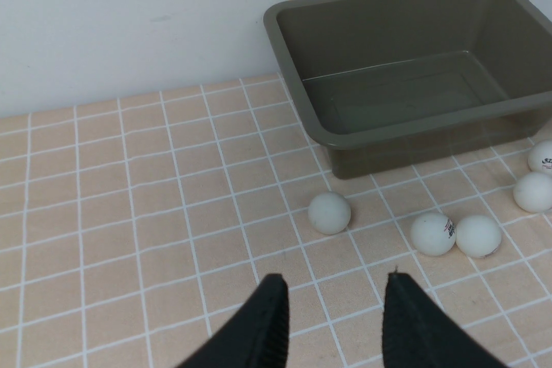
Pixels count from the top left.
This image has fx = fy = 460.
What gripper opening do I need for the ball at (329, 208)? 39 mm
